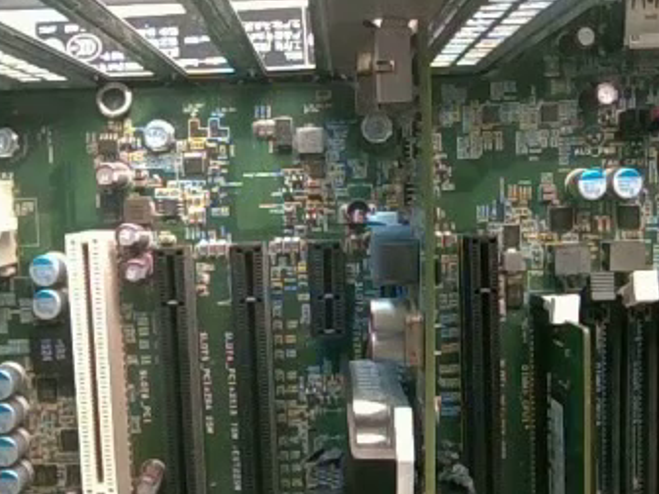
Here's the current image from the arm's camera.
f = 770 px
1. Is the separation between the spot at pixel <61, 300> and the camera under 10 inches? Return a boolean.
True
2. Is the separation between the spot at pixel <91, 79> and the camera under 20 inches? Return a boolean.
True
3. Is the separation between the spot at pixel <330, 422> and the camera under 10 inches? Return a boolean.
True
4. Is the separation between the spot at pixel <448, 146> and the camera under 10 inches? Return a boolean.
True
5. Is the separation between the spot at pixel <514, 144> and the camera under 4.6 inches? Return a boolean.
False
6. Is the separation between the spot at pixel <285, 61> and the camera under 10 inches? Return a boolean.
True
